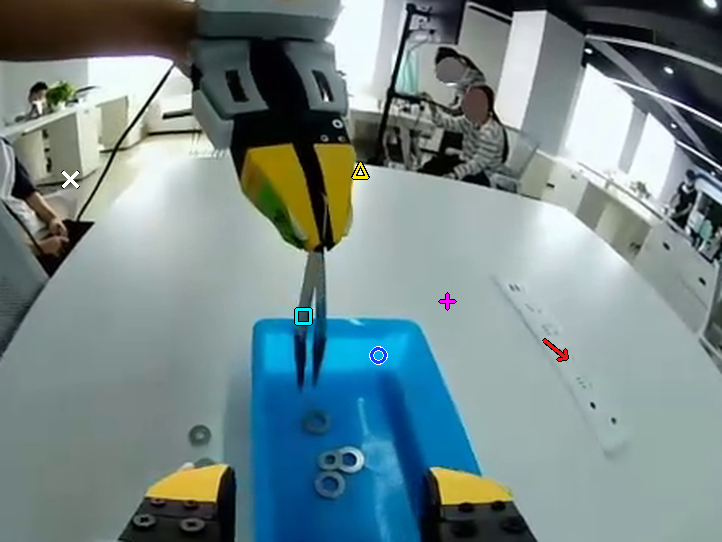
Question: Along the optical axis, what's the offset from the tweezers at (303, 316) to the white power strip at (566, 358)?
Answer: The white power strip at (566, 358) is 17.4 centimetres farther back.

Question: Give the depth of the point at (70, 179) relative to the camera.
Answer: It's roughly 238.7 centimetres from the lens.

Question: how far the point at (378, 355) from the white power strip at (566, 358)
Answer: 24.3 centimetres or so.

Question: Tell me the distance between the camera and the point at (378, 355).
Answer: Maybe 26.2 centimetres.

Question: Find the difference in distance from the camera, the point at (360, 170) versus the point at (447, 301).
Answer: It's 37.4 centimetres farther away.

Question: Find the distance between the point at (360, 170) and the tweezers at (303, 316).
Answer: Approximately 64.4 centimetres.

